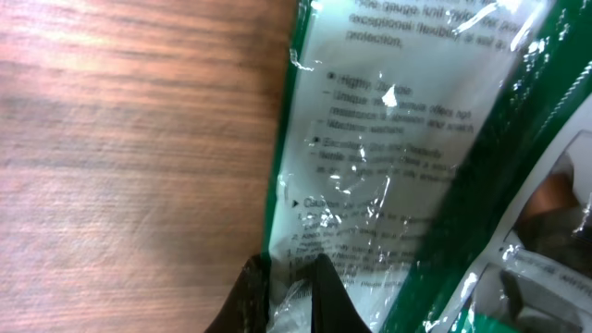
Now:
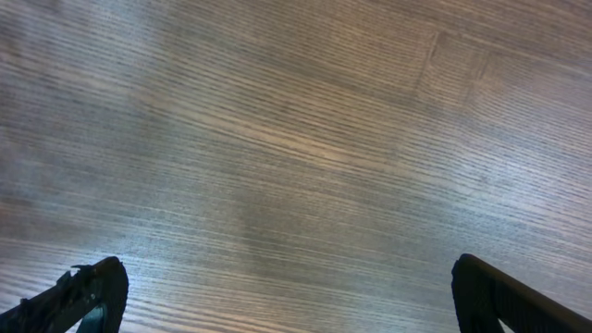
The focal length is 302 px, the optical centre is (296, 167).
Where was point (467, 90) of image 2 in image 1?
out of view
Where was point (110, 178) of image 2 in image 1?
out of view
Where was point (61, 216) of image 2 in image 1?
out of view
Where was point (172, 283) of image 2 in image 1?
out of view
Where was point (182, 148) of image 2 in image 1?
out of view
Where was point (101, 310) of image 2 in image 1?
on the gripper
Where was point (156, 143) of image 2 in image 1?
out of view
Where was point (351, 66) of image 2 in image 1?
out of view
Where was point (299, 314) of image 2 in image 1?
out of view
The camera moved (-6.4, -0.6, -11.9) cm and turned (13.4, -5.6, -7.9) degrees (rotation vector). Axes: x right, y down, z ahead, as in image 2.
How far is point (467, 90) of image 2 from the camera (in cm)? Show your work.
Same point in image 1: out of view, so can't triangulate
Depth by eye ≈ 19.4 cm
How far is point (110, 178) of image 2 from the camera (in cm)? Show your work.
Same point in image 1: out of view, so can't triangulate
Depth by eye ≈ 18.2 cm
